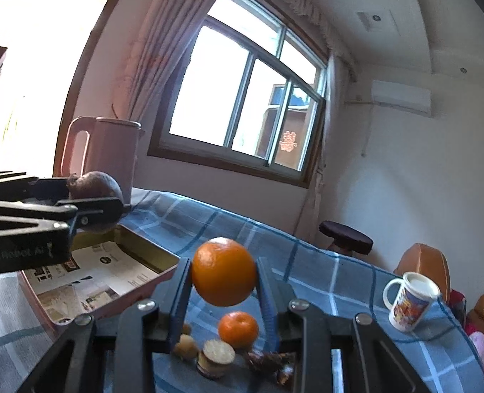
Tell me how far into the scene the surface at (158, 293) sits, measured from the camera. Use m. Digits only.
0.084
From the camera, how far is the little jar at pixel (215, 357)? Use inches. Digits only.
6.2
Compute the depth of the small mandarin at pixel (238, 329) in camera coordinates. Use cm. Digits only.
20.3
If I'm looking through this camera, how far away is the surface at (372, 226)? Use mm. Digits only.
2183
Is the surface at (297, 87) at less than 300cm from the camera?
yes
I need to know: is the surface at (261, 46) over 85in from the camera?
no
